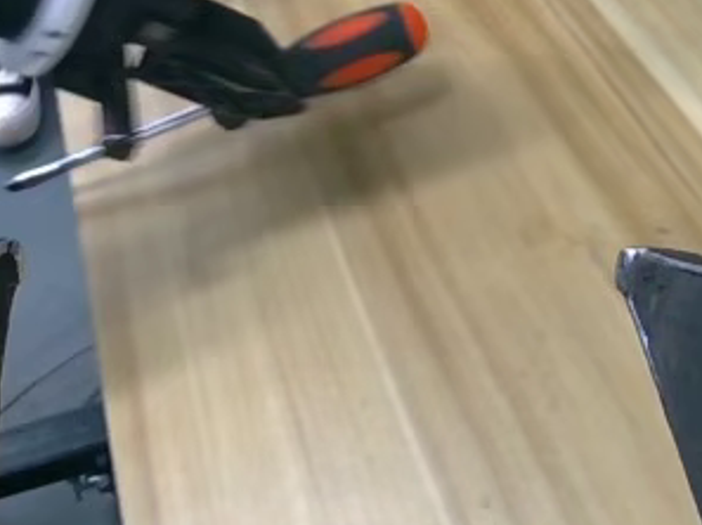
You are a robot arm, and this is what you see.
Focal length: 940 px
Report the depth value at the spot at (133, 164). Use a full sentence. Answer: The distance from the camera to the spot at (133, 164) is 0.392 metres.
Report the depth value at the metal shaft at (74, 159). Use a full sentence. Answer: The distance from the camera to the metal shaft at (74, 159) is 0.384 metres.
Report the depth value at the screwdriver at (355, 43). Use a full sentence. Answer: The distance from the camera to the screwdriver at (355, 43) is 0.367 metres.
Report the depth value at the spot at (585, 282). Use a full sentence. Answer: The distance from the camera to the spot at (585, 282) is 0.323 metres.
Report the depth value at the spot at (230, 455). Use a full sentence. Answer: The distance from the camera to the spot at (230, 455) is 0.309 metres.
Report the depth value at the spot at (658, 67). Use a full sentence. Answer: The distance from the camera to the spot at (658, 67) is 0.371 metres.
